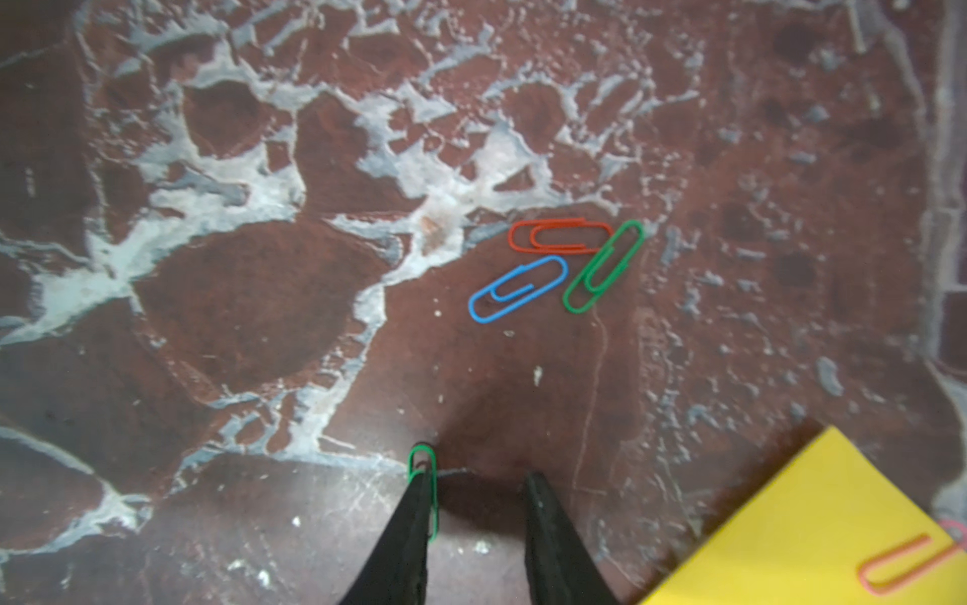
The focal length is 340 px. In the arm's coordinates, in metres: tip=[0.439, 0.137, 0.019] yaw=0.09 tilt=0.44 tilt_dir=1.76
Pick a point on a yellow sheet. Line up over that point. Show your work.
Yellow sheet: at (831, 515)
Going straight down, the gripper lands at: (477, 484)
Gap right in the image: about 0.093 m
Gap up in the image: about -0.002 m
Image right, in the arm's axes = (cos(yaw), sin(yaw)) = (cos(0.09), sin(0.09)) = (0.996, 0.090)
Image up, in the arm's axes = (-sin(yaw), cos(yaw)) = (-0.090, 0.996)
Move = gap right * image right + gap up * image up = 0.093 * (0.996, 0.090) + (-0.002) * (-0.090, 0.996) = (0.093, 0.006) m
Goal = tip + move = (0.439, 0.137) + (0.093, 0.006) = (0.532, 0.143) m
Length of the move = sqrt(0.093^2 + 0.006^2) = 0.093 m
Already lined up (within 0.02 m)? 0.093 >= 0.02, so no
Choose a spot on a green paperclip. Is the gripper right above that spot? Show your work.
Green paperclip: at (606, 250)
Going straight down, the gripper lands at: (477, 484)
Gap right in the image: about 0.035 m
Gap up in the image: about 0.062 m
Image right, in the arm's axes = (cos(yaw), sin(yaw)) = (cos(0.09), sin(0.09)) = (0.996, 0.090)
Image up, in the arm's axes = (-sin(yaw), cos(yaw)) = (-0.090, 0.996)
Move = gap right * image right + gap up * image up = 0.035 * (0.996, 0.090) + 0.062 * (-0.090, 0.996) = (0.029, 0.065) m
Goal = tip + move = (0.439, 0.137) + (0.029, 0.065) = (0.468, 0.202) m
Length of the move = sqrt(0.029^2 + 0.065^2) = 0.071 m
Lined up (within 0.02 m)? 0.071 >= 0.02, so no
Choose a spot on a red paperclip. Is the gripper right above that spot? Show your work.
Red paperclip: at (545, 223)
Going straight down, the gripper lands at: (477, 484)
Gap right in the image: about 0.018 m
Gap up in the image: about 0.069 m
Image right, in the arm's axes = (cos(yaw), sin(yaw)) = (cos(0.09), sin(0.09)) = (0.996, 0.090)
Image up, in the arm's axes = (-sin(yaw), cos(yaw)) = (-0.090, 0.996)
Move = gap right * image right + gap up * image up = 0.018 * (0.996, 0.090) + 0.069 * (-0.090, 0.996) = (0.012, 0.070) m
Goal = tip + move = (0.439, 0.137) + (0.012, 0.070) = (0.451, 0.207) m
Length of the move = sqrt(0.012^2 + 0.070^2) = 0.071 m
Lined up (within 0.02 m)? 0.071 >= 0.02, so no
